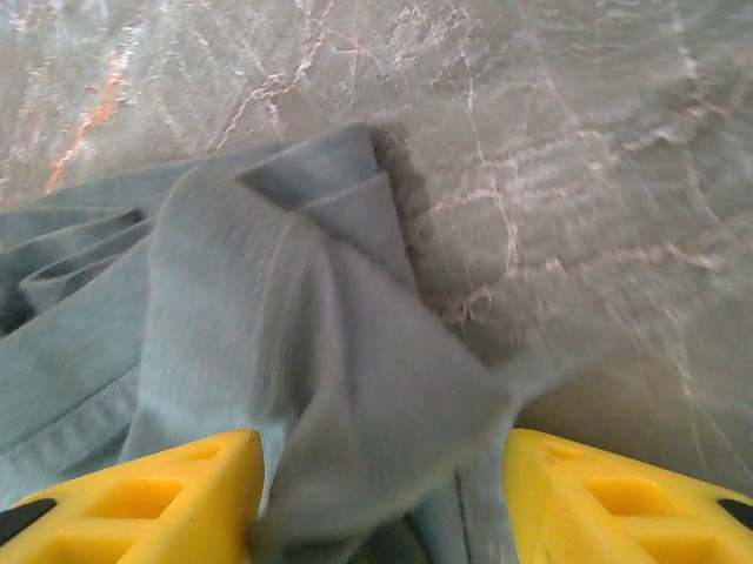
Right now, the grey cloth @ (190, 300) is 5.3 cm from the gripper tips.
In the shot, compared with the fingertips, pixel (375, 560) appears lower.
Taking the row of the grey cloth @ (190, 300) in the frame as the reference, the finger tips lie below it.
